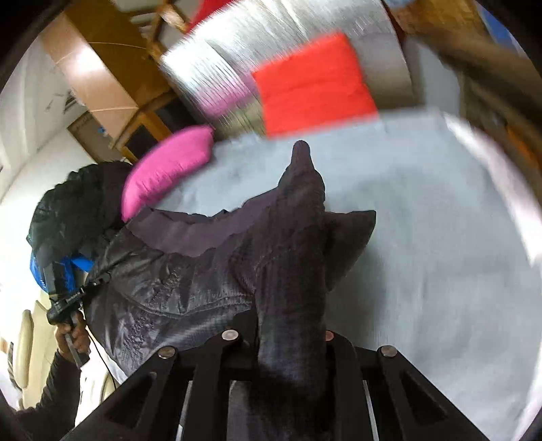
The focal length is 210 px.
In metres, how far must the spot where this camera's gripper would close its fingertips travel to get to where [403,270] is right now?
0.175

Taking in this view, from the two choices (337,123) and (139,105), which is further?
(139,105)

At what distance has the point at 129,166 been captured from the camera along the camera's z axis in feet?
2.533

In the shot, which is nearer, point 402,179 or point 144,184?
point 402,179

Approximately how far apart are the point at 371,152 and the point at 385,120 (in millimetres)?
142

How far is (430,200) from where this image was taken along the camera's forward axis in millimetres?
247

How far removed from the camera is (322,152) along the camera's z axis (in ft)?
1.482

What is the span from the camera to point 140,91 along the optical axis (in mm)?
644

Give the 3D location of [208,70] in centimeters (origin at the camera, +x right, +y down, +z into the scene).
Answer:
(-29.2, -73.6, 66.3)

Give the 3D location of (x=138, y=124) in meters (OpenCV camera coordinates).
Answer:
(-0.658, -0.548, 0.735)

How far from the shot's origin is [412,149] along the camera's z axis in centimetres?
32.3

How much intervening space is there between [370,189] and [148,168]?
64.5cm

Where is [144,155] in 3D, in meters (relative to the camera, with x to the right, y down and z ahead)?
(-0.715, -0.457, 0.916)

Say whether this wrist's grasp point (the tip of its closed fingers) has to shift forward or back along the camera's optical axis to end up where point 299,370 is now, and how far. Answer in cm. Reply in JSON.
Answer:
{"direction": "back", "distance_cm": 7.0}

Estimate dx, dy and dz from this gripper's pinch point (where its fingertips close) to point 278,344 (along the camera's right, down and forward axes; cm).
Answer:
(0.0, 0.1, -6.1)

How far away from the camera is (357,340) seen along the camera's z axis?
0.198 metres

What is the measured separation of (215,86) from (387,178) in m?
0.859

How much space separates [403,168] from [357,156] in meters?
0.108

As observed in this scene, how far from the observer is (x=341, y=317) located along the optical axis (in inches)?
8.80

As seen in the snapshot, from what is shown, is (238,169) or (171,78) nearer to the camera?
(238,169)

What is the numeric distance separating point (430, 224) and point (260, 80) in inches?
30.37

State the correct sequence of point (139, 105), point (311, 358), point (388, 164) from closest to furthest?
point (311, 358)
point (388, 164)
point (139, 105)

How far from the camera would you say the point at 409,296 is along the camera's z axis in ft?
0.638

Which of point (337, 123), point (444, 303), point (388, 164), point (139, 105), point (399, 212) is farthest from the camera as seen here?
point (139, 105)

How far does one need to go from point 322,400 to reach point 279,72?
84.4 cm

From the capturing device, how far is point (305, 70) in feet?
1.744

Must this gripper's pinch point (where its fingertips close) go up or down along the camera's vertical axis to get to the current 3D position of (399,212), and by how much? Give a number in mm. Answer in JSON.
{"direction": "up", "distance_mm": 74}
